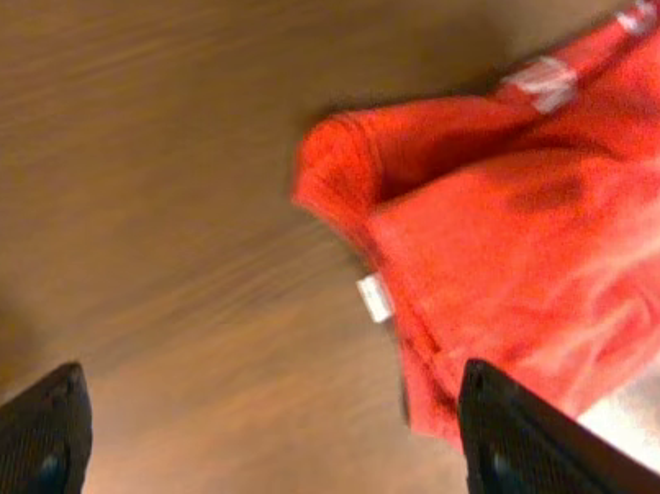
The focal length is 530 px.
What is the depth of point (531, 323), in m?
0.358
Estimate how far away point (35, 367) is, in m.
0.348
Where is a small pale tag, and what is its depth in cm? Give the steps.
Location: (369, 287)
Edge pixels: (366, 277), (385, 320)
Size in the image = √((385 - 366)² + (320 - 277)²) = 47 px
Real size ≈ 3.5 cm
Depth = focal length × real size / size in the image = 530 × 3.5 / 47 = 39.5 cm
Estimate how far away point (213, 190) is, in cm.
35.9
